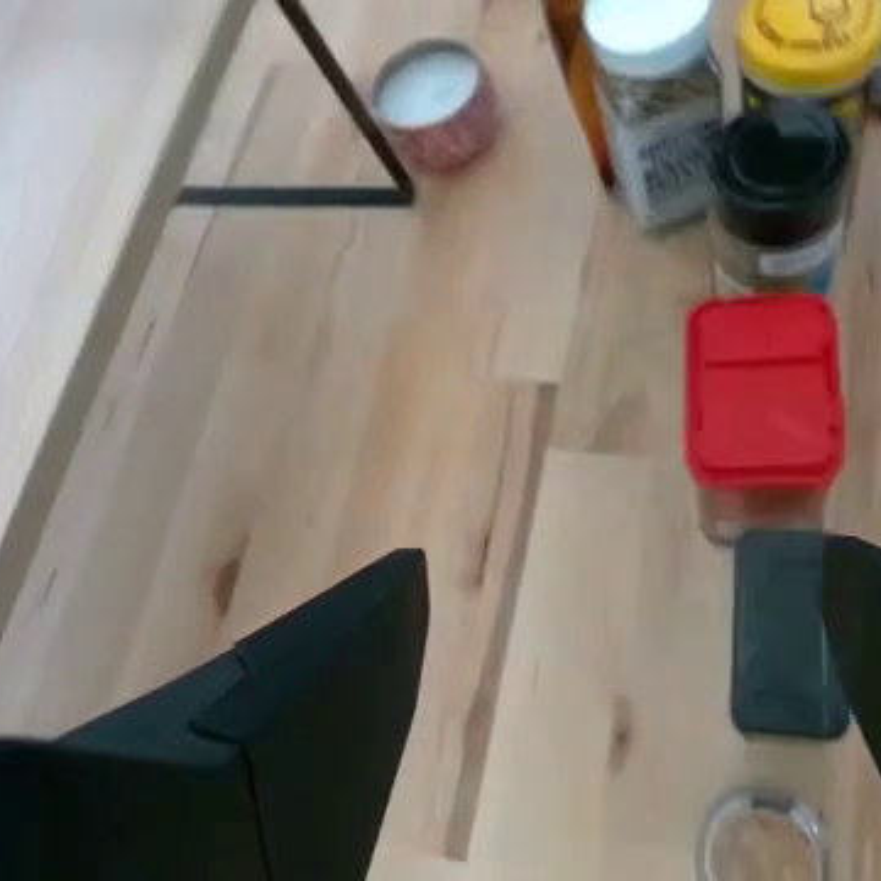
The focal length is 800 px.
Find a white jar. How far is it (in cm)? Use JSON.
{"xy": [659, 84], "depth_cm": 28.8}
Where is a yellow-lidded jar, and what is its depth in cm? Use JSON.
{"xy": [811, 40], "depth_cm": 25.8}
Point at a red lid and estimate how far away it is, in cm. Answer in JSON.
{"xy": [762, 375], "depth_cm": 24.8}
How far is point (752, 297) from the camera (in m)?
0.260
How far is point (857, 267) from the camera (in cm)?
34.3
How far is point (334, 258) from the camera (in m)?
0.409
